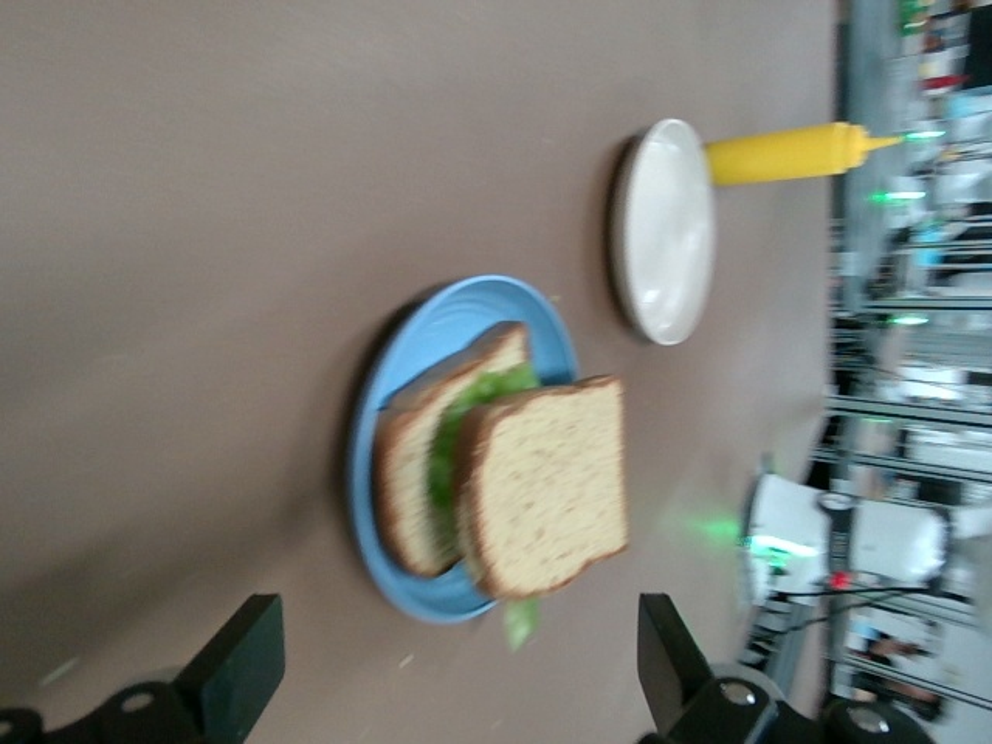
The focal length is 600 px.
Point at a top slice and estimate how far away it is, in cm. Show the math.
Position in the image: (549, 490)
Edge pixels: (535, 388), (544, 592)
Size in the image = √((544 − 535)² + (592 − 388)²) = 204 px
Physical size ≈ 11.1 cm
Distance from the camera = focal length × physical size / size in the image = 600 × 11.1 / 204 = 32.6 cm
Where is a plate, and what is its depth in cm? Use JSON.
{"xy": [363, 468], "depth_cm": 28.8}
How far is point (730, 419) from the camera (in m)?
0.83
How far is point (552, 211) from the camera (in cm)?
43.0
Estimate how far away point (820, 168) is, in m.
0.57
